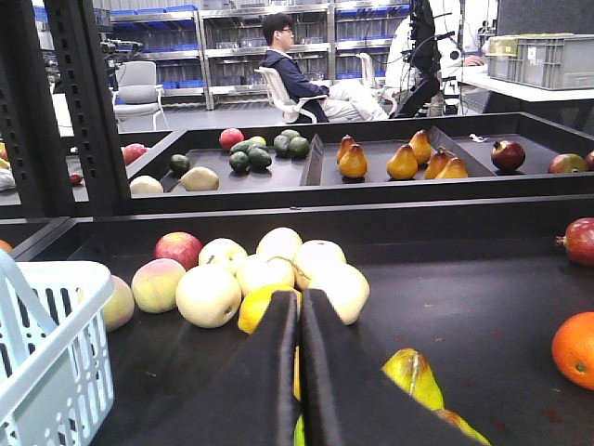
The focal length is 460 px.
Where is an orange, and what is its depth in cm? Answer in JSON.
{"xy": [574, 336], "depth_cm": 47.0}
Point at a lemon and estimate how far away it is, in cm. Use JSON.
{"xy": [254, 306], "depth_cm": 56.7}
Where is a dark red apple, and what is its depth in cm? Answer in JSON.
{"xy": [566, 163], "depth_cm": 101.2}
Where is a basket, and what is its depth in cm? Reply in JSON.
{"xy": [57, 387], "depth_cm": 37.8}
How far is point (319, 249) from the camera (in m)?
0.672
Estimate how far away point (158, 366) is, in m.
0.555
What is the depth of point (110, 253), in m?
0.853
